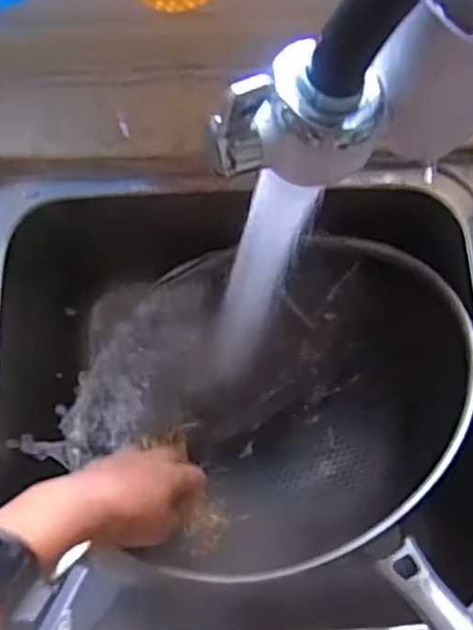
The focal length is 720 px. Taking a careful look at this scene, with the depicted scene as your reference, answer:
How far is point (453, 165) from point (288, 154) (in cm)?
32.8

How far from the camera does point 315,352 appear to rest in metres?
0.623

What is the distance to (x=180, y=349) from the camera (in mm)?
646

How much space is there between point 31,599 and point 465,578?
31.1cm

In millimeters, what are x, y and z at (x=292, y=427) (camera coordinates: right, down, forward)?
(51, 103, 634)

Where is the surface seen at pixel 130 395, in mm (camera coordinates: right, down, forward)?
(-89, 71, 616)

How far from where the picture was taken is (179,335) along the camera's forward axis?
25.70 inches

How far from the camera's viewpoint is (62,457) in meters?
0.580

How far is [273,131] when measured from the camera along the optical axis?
30.4cm

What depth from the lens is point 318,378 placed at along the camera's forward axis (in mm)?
635

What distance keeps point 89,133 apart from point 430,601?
1.416 ft

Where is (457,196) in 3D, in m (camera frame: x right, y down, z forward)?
(0.183, -0.096, 0.592)

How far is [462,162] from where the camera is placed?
59.0 centimetres

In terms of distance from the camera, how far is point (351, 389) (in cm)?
63.5

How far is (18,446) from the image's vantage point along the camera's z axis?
0.582 m
